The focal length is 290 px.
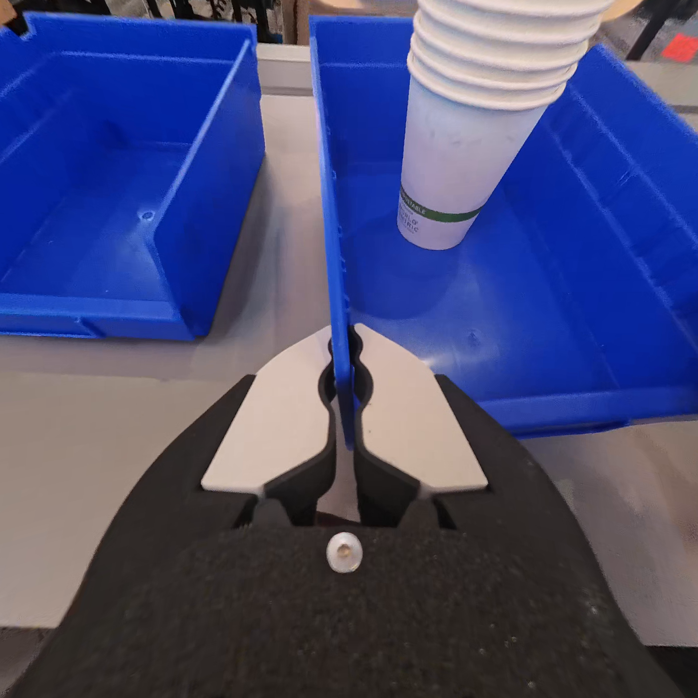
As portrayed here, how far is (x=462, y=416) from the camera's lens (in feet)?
0.26

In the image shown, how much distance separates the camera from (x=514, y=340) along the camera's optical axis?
0.22 meters

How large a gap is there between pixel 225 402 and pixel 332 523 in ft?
0.42

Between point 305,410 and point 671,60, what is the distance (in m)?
2.04

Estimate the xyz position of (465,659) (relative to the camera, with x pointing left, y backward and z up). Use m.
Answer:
(-0.015, -0.038, -0.041)

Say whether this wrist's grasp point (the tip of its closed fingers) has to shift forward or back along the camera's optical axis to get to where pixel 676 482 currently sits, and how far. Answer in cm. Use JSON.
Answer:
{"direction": "forward", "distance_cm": 4.5}

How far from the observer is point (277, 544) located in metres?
0.05

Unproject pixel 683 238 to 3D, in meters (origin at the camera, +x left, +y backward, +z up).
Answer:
(-0.190, -0.167, 0.063)

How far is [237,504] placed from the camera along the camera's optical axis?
0.06 meters

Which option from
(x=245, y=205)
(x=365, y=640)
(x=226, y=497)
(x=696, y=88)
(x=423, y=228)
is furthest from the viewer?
(x=696, y=88)

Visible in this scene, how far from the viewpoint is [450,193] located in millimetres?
202

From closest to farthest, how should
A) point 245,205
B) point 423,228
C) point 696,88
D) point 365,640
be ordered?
point 365,640, point 423,228, point 245,205, point 696,88

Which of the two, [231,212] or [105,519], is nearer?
[105,519]

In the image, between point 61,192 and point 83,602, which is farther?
point 61,192

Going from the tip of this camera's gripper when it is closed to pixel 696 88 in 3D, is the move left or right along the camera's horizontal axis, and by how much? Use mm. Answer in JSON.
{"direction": "right", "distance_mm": 551}

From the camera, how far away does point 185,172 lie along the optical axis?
0.16 metres

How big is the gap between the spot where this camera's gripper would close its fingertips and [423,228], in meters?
0.14

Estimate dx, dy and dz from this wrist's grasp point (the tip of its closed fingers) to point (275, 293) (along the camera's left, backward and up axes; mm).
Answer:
(62, -110, 39)

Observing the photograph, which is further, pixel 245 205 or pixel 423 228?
pixel 245 205

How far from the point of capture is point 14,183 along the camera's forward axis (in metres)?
0.25

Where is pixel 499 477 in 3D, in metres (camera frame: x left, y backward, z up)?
(-0.033, -0.065, -0.028)

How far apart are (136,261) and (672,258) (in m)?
0.39

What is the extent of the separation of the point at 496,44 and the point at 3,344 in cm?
36.8

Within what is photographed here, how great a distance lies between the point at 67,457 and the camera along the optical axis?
0.19 meters

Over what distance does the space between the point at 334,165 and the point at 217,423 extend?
29.9cm

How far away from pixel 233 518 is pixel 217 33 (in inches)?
15.91

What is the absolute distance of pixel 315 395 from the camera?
86 mm
